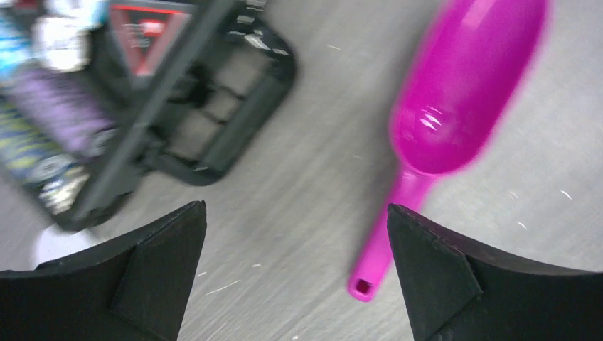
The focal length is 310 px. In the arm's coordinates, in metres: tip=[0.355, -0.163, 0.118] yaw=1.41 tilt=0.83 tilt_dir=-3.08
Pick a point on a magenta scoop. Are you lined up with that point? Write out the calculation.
Magenta scoop: at (482, 39)
Going straight down, the gripper lands at: (327, 185)
Error right in the picture ≈ 0.099 m
Error up in the picture ≈ 0.095 m
Picture right, in the arm's axes = (cos(yaw), sin(yaw)) = (cos(1.41), sin(1.41)) = (0.160, 0.987)
Picture up, in the arm's axes = (-sin(yaw), cos(yaw)) = (-0.987, 0.160)
Move = error right · picture right + error up · picture up = 0.099 · (0.160, 0.987) + 0.095 · (-0.987, 0.160) = (-0.078, 0.113) m
New position = tip + move = (0.355, -0.163) + (-0.078, 0.113) = (0.277, -0.050) m
Length of the move = √((-0.078)² + 0.113²) = 0.137 m
Lined up (within 0.02 m)? 0.137 ≥ 0.02, so no
